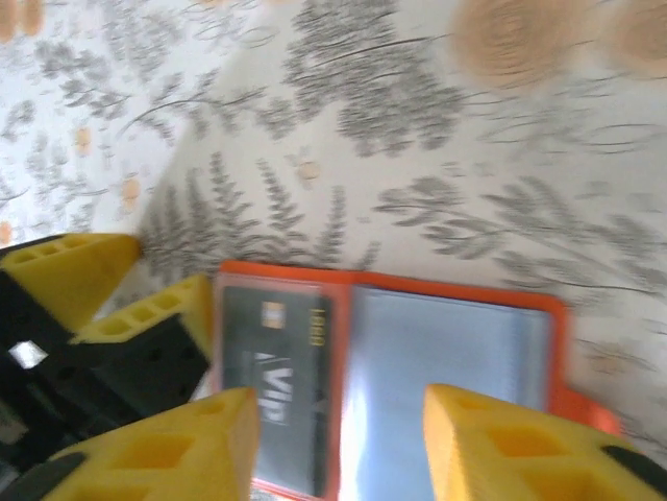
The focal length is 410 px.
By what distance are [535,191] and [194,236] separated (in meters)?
0.16

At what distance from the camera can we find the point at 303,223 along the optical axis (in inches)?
7.06

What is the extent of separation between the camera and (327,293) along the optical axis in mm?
167

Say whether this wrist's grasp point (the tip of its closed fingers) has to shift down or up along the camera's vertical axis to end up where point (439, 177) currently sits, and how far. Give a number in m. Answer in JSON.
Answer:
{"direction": "up", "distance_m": 0.062}

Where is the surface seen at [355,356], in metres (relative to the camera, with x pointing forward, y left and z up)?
(0.166, -0.008, -0.043)

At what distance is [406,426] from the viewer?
157mm

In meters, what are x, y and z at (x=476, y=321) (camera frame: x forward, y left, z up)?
(0.146, -0.050, -0.026)

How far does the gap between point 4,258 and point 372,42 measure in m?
0.20

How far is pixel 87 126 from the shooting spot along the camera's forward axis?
10.05 inches

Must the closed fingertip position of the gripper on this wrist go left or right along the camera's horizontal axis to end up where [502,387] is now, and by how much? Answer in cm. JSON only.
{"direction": "right", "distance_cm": 5.6}

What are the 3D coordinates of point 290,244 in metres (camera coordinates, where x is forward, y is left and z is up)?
(0.184, 0.021, 0.002)

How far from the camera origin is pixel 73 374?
0.14 m

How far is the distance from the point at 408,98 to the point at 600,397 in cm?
12.1

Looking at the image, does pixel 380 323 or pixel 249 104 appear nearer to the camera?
pixel 380 323

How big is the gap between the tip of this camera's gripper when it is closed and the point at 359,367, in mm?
75

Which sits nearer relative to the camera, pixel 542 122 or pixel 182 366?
pixel 542 122

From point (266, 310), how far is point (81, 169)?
0.580ft

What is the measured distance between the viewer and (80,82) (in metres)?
0.26

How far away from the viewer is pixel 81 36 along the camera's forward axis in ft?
0.82

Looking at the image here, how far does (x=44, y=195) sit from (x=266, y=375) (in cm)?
22.9

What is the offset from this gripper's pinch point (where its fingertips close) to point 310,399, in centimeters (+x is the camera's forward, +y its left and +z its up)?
(7.7, 1.2, -2.7)

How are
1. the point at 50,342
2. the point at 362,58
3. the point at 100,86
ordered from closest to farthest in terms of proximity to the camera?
the point at 362,58, the point at 50,342, the point at 100,86

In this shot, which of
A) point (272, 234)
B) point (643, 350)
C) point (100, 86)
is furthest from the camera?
point (100, 86)

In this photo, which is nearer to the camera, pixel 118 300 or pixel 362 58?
pixel 362 58

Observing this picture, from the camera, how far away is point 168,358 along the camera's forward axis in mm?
165

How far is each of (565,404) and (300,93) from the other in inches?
6.10

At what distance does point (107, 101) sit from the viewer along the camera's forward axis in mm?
243
